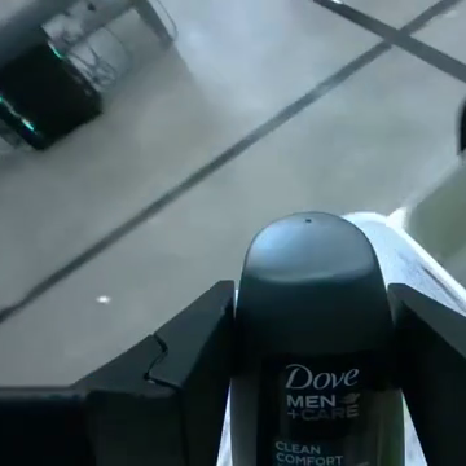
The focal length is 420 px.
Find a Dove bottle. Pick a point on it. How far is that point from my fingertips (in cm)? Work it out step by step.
Where the fingertips would meet: at (313, 309), depth ~ 11.0 cm
Dove bottle: at (316, 395), depth ~ 8.3 cm
Forward = object depth - fingertip depth = 8.3 - 11.0 = -2.7 cm
Right of the fingertips ~ -0.2 cm
Down from the fingertips ~ 1.3 cm
Straight-line distance = sqrt(forward**2 + right**2 + down**2) = sqrt((-2.7)**2 + (-0.2)**2 + 1.3**2) = 3.0 cm
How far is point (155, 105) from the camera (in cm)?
235.9
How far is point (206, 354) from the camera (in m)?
0.07
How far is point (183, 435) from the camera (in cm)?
6.2
